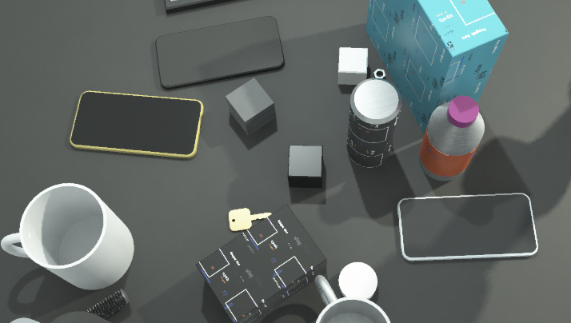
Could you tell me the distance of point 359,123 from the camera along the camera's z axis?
73.9 centimetres

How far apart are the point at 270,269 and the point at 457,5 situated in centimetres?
32.6

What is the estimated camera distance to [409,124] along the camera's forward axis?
86.5cm

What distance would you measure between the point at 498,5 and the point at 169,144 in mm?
455

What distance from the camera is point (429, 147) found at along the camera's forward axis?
78.0cm

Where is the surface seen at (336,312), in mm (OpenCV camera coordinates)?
(54, 160, 761)

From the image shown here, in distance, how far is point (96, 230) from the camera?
833 mm

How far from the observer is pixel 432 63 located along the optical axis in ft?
2.41

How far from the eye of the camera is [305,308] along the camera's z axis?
2.600ft

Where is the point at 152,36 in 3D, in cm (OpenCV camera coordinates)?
(-17.4, -16.4, 92.8)

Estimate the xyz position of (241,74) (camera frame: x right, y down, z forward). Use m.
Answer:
(-0.055, -0.109, 0.895)

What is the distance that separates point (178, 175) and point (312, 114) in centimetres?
17.9

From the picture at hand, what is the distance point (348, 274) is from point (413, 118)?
0.694 ft

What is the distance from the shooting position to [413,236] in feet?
2.65

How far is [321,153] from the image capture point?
815 mm

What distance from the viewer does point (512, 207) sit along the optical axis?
813 millimetres
